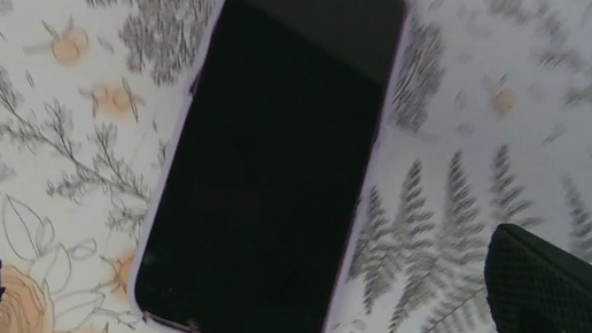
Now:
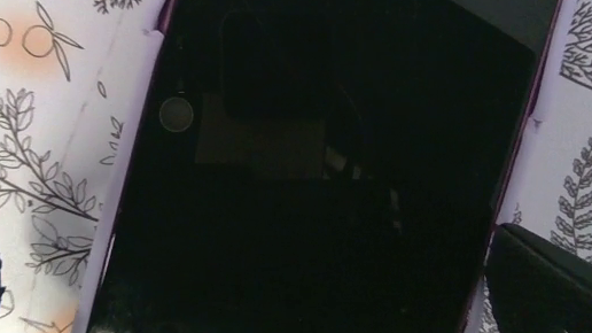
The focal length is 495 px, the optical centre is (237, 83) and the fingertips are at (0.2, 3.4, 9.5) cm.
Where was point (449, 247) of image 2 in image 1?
[337, 210]
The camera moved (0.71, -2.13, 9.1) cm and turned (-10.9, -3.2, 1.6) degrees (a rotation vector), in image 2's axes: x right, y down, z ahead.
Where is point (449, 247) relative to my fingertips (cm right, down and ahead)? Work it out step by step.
Same point in image 1: (337, 210)
Lens distortion: small
Without the rotation = (337, 210) rotated by (10.9, 3.2, -1.6) degrees = (365, 111)
Parallax in y = 111 - 247 = -136 px
Pixels from centre = 111 - 83 = 28 px
Depth = (focal length × move down - pixels from centre × move ahead) / parallax = (495 × (-2.13) - 28 × 9.1) / (-136) = (-1054.35 - 254.8) / (-136) = -1309.15 / (-136) = 9.6 cm
Right of the camera = (x - centre x) × depth / focal length = (449 - 237) × 9.6 / 495 = 4.1 cm
Down from the camera = (y - centre y) × depth / focal length = (247 - 83) × 9.6 / 495 = 3.2 cm
Offset = (right, down, depth) - fingertips = (4.1, 3.2, 9.6) - (0.2, 3.4, 9.5) = (3.9, -0.2, 0.1) cm
If I closed now, would that point be between the fingertips? maybe
